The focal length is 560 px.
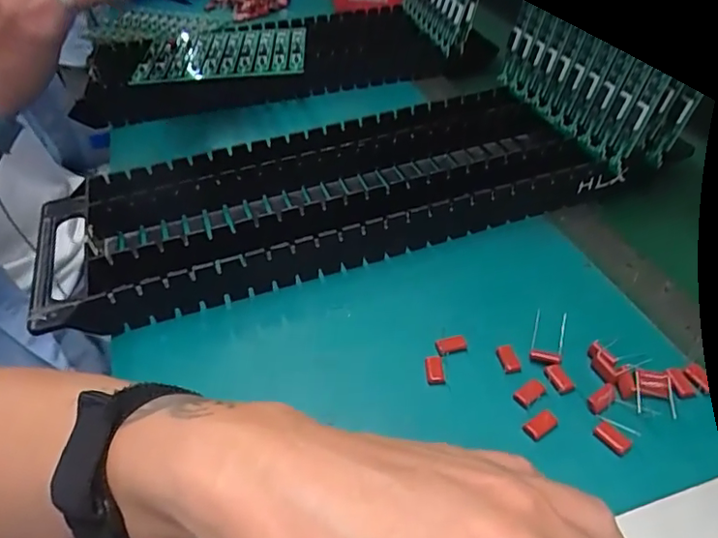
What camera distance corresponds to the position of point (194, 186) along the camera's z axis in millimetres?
403

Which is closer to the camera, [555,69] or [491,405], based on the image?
[491,405]

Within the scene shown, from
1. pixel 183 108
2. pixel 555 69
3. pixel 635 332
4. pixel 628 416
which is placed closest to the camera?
pixel 628 416

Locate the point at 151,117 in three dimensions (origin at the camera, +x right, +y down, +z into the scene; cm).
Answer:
(-19.7, -14.4, 52.7)

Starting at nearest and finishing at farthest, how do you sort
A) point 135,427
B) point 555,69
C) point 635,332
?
point 135,427
point 635,332
point 555,69

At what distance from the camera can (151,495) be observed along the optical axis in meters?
0.178

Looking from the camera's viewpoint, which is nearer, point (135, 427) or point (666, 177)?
point (135, 427)

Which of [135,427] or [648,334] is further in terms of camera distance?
[648,334]

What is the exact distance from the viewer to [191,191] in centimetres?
40.3

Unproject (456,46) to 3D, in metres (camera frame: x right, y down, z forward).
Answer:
(0.100, -0.227, 0.569)

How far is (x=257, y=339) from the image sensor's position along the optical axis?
1.127 ft

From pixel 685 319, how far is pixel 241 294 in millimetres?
266

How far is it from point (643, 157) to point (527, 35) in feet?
0.474

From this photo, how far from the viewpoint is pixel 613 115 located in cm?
39.0

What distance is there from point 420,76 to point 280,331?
1.204 ft

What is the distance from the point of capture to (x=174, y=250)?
1.152ft

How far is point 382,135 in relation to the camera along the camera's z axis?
1.415ft

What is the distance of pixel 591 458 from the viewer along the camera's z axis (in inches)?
10.38

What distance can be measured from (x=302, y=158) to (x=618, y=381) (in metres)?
0.259

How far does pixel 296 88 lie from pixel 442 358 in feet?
1.139

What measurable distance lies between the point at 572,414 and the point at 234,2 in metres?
0.693

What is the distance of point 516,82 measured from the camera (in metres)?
0.488

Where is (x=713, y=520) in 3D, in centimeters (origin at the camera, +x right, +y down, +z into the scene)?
(15.2, 10.8, 23.8)
